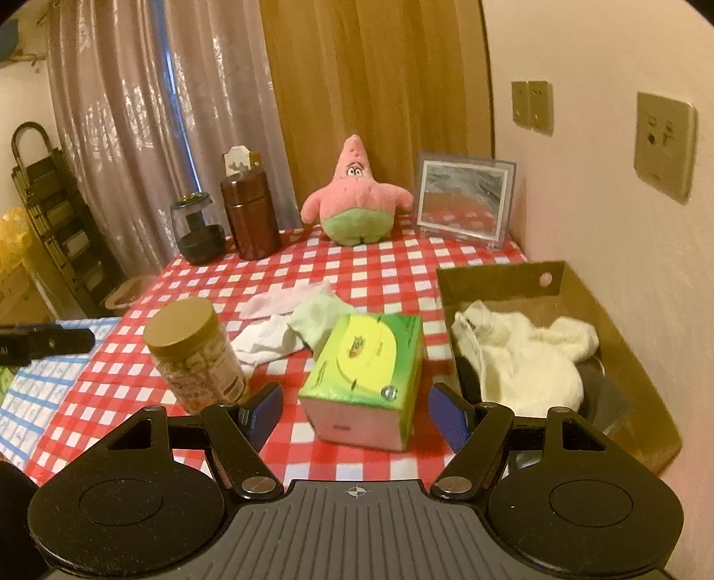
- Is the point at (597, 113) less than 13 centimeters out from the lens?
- No
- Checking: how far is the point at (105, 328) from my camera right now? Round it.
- Approx. 110 centimeters
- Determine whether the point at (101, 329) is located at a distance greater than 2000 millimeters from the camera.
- No
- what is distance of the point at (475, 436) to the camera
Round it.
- Approx. 8 centimeters
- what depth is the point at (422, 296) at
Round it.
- Approx. 53 centimeters
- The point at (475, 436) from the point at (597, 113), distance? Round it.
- Approx. 41 centimeters
